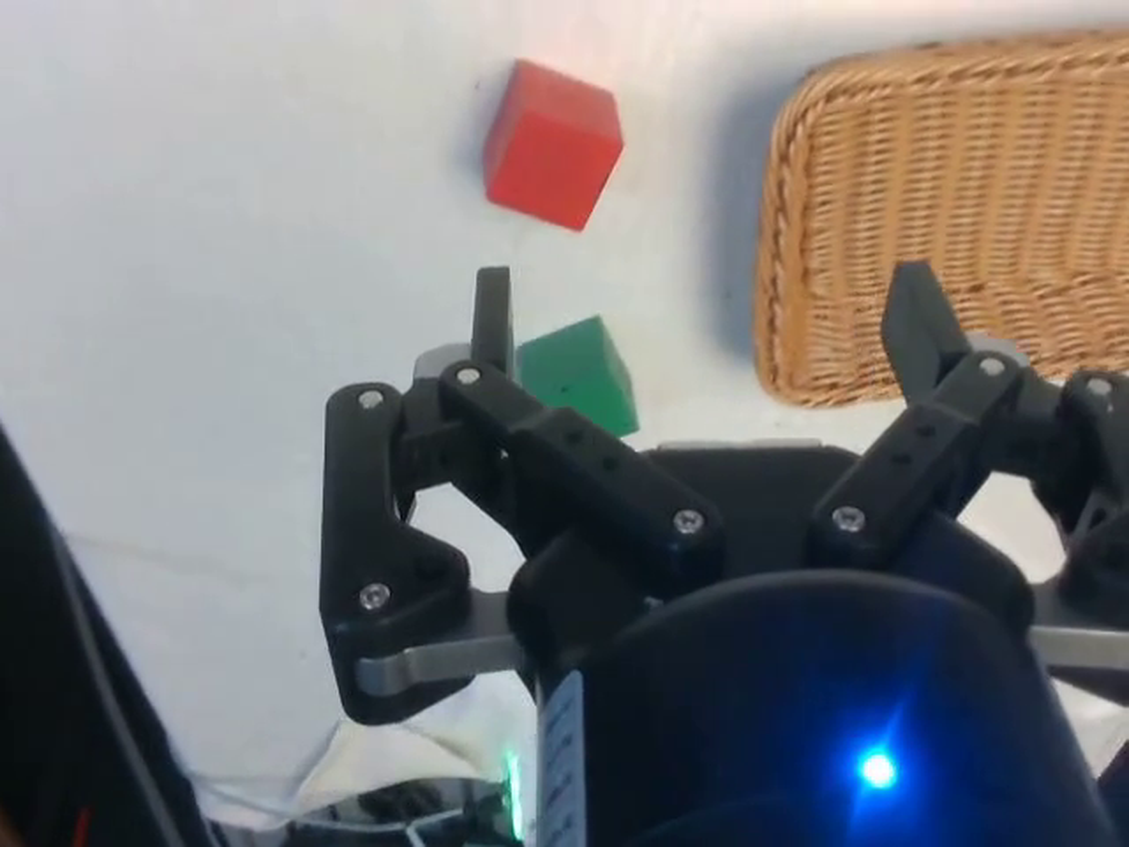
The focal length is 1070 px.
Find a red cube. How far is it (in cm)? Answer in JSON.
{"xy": [551, 145], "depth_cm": 47.1}
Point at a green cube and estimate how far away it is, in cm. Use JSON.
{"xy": [579, 376], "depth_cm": 57.0}
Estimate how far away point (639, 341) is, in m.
0.61
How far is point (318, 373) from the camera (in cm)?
61.3
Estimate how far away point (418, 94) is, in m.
0.51
